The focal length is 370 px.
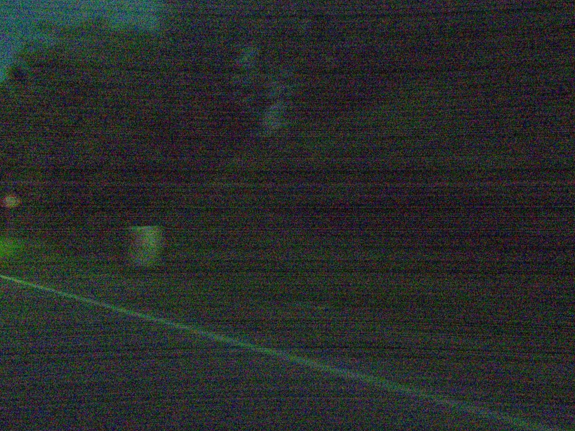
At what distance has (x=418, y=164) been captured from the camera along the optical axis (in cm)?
644

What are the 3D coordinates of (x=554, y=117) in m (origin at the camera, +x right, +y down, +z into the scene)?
(4.10, -1.44, 5.59)

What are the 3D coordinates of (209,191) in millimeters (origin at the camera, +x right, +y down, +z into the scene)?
(-3276, -959, 15552)

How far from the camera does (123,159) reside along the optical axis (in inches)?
566

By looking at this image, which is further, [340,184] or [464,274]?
[340,184]

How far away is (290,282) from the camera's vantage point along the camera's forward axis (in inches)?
315

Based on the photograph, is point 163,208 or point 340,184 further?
point 163,208

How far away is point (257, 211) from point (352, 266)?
405 cm

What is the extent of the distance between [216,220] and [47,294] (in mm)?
7255

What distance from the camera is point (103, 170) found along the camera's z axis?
47.9ft

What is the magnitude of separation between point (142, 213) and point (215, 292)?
30.9ft

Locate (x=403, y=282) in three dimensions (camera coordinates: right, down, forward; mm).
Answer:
(2208, 1238, 6962)

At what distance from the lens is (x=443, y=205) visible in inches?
256

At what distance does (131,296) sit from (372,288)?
511 centimetres

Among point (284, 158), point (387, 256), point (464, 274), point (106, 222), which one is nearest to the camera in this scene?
point (464, 274)

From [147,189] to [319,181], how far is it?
11.2 m

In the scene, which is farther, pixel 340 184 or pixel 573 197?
pixel 340 184

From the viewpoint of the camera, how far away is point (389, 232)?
8.14 metres

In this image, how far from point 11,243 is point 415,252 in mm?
28474

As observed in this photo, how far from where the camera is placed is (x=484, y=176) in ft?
19.0

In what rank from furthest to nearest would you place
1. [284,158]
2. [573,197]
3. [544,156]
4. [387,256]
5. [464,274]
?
[284,158]
[387,256]
[464,274]
[544,156]
[573,197]

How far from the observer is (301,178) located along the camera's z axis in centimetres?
1156

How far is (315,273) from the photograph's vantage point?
7.81 metres
